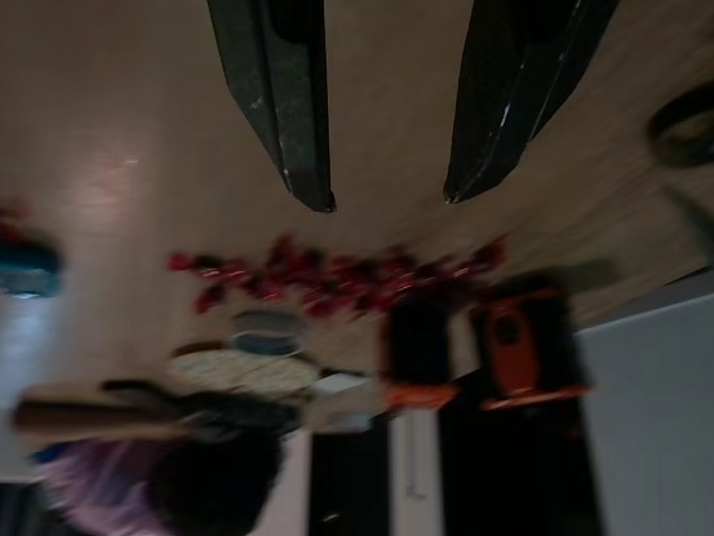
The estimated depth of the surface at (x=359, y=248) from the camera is 16 inches.
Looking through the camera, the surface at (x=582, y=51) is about 3 inches away.
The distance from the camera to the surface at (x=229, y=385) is 30 inches.
